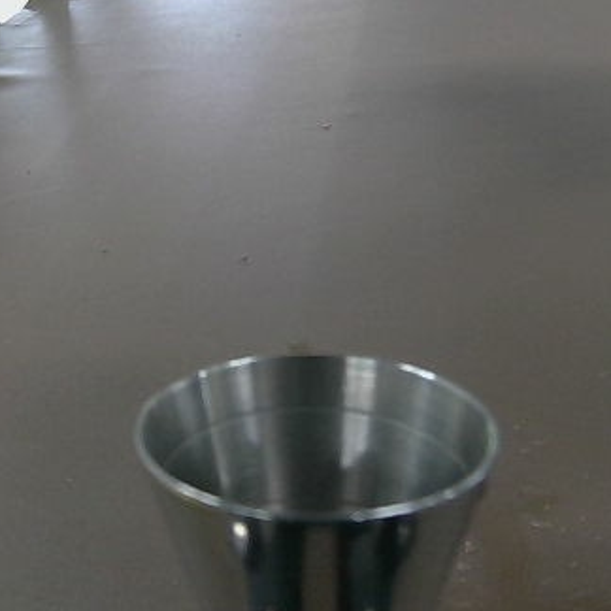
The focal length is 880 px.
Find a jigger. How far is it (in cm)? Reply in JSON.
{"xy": [319, 479], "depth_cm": 13.8}
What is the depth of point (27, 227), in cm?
61.9
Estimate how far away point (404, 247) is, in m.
0.529
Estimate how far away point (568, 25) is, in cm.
86.7
